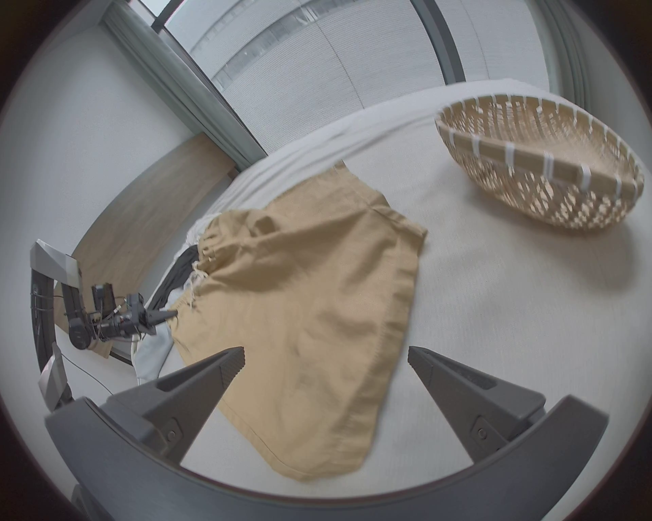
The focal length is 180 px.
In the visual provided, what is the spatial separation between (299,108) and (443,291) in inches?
52.54

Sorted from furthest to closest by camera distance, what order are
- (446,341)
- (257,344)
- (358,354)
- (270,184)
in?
(270,184), (257,344), (358,354), (446,341)

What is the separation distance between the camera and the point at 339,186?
1.008 feet

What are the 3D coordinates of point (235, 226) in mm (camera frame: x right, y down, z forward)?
(-190, -72, 342)

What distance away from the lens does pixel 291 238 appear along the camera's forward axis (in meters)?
0.224

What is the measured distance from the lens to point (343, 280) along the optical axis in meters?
0.185

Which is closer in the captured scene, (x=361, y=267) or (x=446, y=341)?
(x=446, y=341)

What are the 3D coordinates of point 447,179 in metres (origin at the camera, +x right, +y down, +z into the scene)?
(0.160, -0.107, 0.189)

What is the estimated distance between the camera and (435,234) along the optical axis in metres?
0.157

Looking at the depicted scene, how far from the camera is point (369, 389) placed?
109mm

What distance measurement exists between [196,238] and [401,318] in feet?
2.113

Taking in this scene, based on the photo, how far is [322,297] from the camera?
7.42 inches

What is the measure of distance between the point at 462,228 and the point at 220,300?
0.384 meters

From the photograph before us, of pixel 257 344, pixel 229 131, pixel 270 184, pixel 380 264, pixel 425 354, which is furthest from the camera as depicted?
pixel 229 131

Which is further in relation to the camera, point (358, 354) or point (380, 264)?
point (380, 264)

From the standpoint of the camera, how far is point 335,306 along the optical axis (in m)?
0.172

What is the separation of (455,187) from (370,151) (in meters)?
0.237

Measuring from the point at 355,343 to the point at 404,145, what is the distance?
370mm

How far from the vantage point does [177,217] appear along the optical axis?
821mm

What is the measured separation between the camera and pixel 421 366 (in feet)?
0.238

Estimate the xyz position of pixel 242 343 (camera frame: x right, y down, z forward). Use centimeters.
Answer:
(-11.2, 11.1, 21.1)

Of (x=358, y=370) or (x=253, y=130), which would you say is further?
(x=253, y=130)

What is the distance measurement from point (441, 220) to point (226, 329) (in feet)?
1.076
